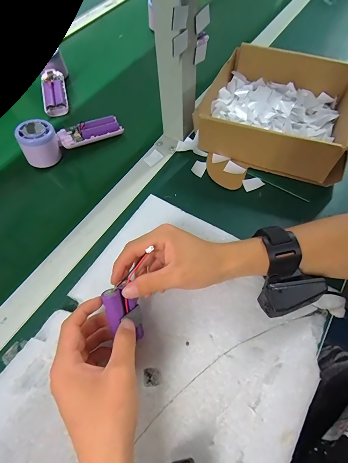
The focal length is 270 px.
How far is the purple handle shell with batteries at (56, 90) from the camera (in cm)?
52.0
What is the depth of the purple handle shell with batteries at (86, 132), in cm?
45.7
